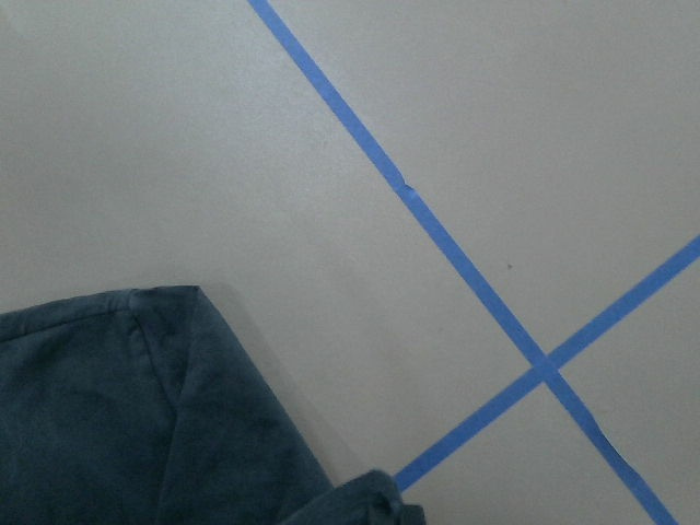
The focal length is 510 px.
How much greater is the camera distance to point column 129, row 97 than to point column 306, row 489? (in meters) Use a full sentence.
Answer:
Relative to point column 306, row 489, point column 129, row 97 is further back by 0.057m.
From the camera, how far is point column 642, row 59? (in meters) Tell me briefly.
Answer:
Measured from the camera, point column 642, row 59 is 0.311m away.
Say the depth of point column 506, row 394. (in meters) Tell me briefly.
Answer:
Point column 506, row 394 sits 0.287m from the camera.
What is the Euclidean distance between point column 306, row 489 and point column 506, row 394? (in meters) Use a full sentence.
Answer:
The actual distance between point column 306, row 489 and point column 506, row 394 is close to 0.122m.
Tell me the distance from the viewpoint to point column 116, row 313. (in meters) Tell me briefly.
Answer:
The depth of point column 116, row 313 is 0.298m.
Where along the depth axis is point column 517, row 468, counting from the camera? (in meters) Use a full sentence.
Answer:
The distance between the camera and point column 517, row 468 comes out to 0.282m.
